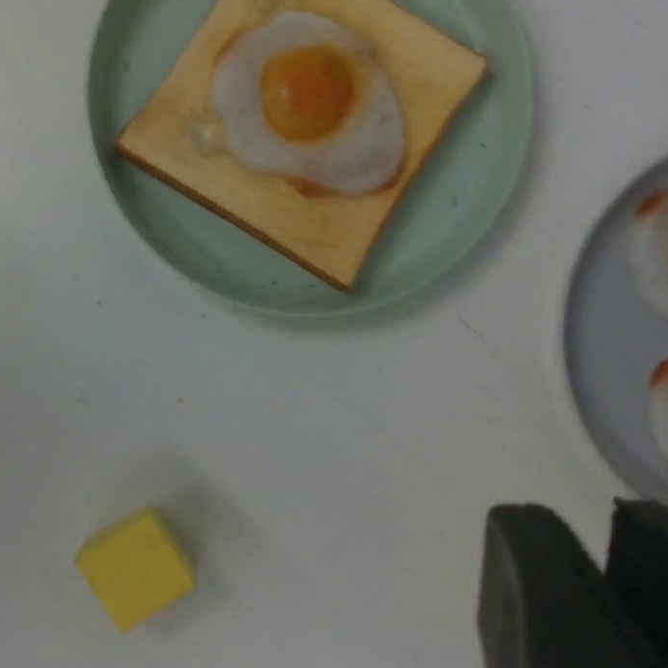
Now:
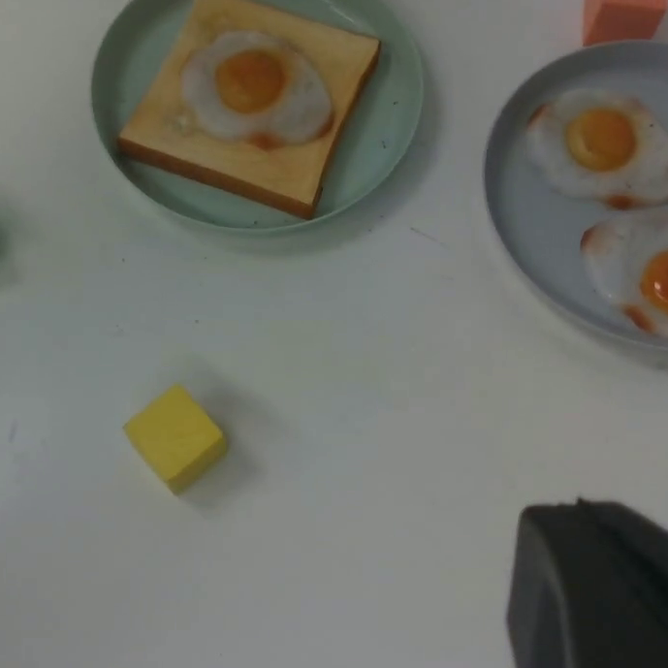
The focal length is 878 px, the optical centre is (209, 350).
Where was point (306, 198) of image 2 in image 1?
[345, 275]
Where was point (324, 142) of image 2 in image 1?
[384, 198]
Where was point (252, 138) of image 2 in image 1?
[293, 178]
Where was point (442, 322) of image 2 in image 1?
[470, 448]
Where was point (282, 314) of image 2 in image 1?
[285, 407]
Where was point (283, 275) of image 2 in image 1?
[295, 356]
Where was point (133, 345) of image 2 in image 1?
[97, 418]
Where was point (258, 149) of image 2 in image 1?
[297, 194]
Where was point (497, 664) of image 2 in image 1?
out of view
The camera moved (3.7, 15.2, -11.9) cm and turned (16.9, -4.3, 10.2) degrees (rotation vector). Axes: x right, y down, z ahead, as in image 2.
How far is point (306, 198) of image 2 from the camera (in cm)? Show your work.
Same point in image 1: (345, 275)
Lens distortion: small
Corrected for the turn = (345, 275) rotated by (-16.9, 4.3, -10.2) degrees = (424, 506)
Shift in y = 506 - 198 = 308 px
Pixels from centre = 506 - 350 = 156 px
Depth = (focal length × move down - pixels from centre × move ahead) / shift = (878 × 15.2 - 156 × (-11.9)) / 308 = (13345.6 - (-1856.4)) / 308 = 15202 / 308 = 49.4 cm
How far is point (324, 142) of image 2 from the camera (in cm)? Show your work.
Same point in image 1: (384, 198)
Lens distortion: small
Corrected for the turn = (384, 198) rotated by (-16.9, 4.3, -10.2) degrees = (444, 423)
Shift in y = 423 - 142 = 281 px
Pixels from centre = 423 - 350 = 73 px
Depth = (focal length × move down - pixels from centre × move ahead) / shift = (878 × 15.2 - 73 × (-11.9)) / 281 = (13345.6 - (-868.7)) / 281 = 14214.3 / 281 = 50.6 cm
